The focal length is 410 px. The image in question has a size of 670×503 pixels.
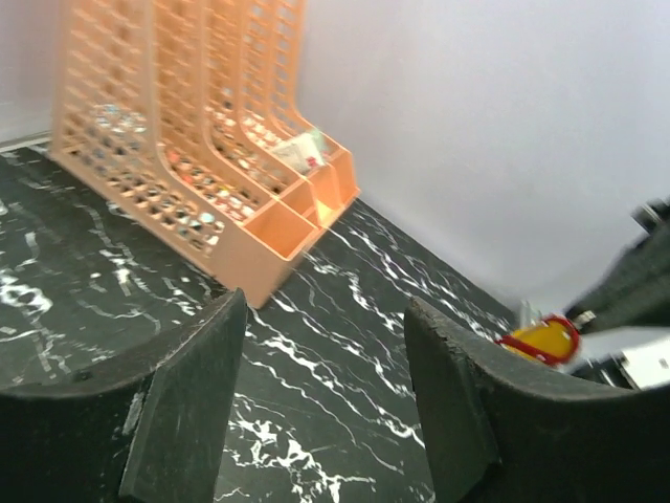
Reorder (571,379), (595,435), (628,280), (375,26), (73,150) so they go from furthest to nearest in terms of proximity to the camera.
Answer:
(375,26) → (73,150) → (628,280) → (571,379) → (595,435)

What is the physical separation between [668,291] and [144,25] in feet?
1.416

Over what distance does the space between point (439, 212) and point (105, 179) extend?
56.3 cm

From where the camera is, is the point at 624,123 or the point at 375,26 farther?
the point at 375,26

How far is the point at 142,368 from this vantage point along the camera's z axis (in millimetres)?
81

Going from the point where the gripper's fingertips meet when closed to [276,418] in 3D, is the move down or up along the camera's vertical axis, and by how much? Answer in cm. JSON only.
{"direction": "down", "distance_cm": 14.2}

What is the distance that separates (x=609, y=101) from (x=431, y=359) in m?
0.678

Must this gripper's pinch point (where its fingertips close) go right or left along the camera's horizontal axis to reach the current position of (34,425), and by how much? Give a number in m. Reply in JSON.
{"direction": "left", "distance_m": 0.032}

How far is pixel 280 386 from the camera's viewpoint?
42.6 cm

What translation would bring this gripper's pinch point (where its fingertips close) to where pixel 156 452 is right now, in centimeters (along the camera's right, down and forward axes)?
(-3.0, 1.8, -7.4)

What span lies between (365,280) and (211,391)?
1.705 ft

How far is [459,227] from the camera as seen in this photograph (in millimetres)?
779

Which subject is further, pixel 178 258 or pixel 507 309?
pixel 507 309

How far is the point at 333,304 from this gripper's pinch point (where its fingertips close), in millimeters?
403

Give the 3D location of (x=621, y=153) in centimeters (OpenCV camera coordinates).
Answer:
(45.2, -15.5, 62.3)

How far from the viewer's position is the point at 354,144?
79.3 cm

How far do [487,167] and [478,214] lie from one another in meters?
0.088

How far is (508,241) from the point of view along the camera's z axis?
753mm

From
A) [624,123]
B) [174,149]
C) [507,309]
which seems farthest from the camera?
[507,309]

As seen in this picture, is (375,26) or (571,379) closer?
(571,379)

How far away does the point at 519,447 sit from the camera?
0.060 metres

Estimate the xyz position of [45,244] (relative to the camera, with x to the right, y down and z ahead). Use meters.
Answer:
(-0.284, -0.010, 0.409)

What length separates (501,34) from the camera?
2.037 ft

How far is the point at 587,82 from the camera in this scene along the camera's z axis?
0.602 metres

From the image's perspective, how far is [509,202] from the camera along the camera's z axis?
72.3cm

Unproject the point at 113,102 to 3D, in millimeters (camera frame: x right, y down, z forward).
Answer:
(-223, -159, 424)

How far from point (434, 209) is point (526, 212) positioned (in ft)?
0.521
